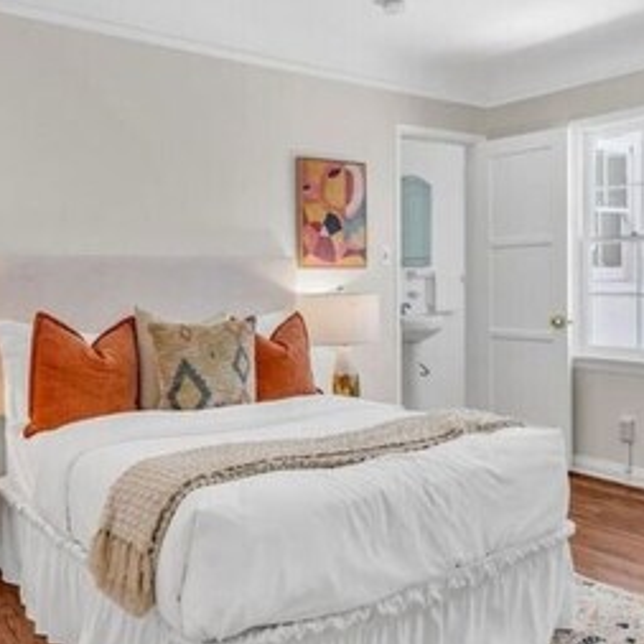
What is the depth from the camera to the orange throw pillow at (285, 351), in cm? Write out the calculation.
Edge pixels: (291, 313), (291, 397)
Physical size parallel to the image plane ≈ 37.2 cm
Size in the image = 397 - 313 = 84 px
Focal length ≈ 830 px
Distance from the camera = focal length × physical size / size in the image = 830 × 37.2 / 84 = 367.6 cm
